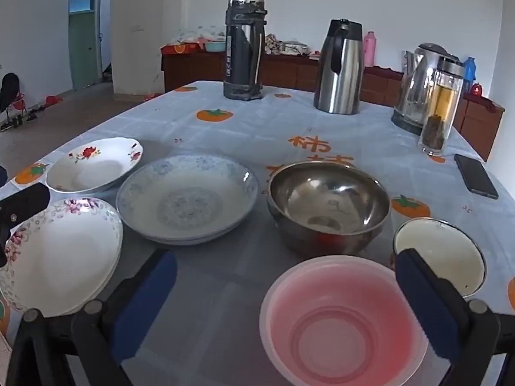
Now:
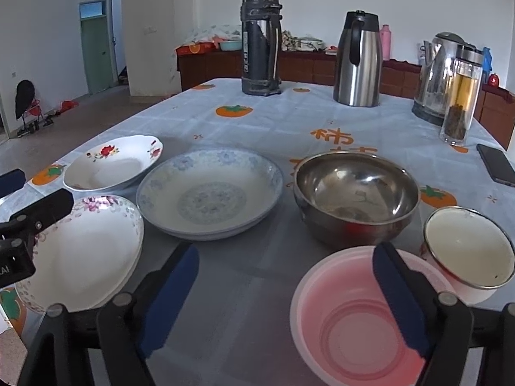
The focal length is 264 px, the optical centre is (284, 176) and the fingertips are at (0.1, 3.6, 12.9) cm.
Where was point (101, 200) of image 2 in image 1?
[82, 202]
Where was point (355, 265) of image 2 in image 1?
[325, 273]
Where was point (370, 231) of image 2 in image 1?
[340, 240]
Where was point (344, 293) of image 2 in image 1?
[314, 300]
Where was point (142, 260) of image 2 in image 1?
[121, 264]
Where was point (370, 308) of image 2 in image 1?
[339, 314]
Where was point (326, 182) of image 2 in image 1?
[300, 191]
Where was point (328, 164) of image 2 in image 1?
[302, 173]
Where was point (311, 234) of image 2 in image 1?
[284, 242]
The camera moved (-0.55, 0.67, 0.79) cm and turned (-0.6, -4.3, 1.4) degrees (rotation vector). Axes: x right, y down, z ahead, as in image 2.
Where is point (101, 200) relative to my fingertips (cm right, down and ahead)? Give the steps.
Same point in image 1: (82, 202)
Lens distortion: too large to triangulate
Estimated depth ≈ 26.4 cm
Right of the camera ≈ -22.3 cm
Down from the camera ≈ 2.9 cm
Offset = (right, down, depth) - fingertips = (-22.3, 2.9, 26.4) - (0.1, 3.6, 12.9) = (-22.4, -0.7, 13.5) cm
Between the fingers? no
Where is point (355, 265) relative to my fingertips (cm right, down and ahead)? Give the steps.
Same point in image 1: (325, 273)
Lens distortion: small
Without the rotation = (325, 273) rotated by (0.6, 4.3, -1.4) degrees = (348, 270)
Parallax in x = 348 - 355 = -7 px, too small to triangulate
Estimated depth ≈ 18.2 cm
Right of the camera ≈ 5.2 cm
Down from the camera ≈ 6.6 cm
Offset = (right, down, depth) - fingertips = (5.2, 6.6, 18.2) - (0.1, 3.6, 12.9) = (5.1, 3.0, 5.3) cm
Between the fingers? no
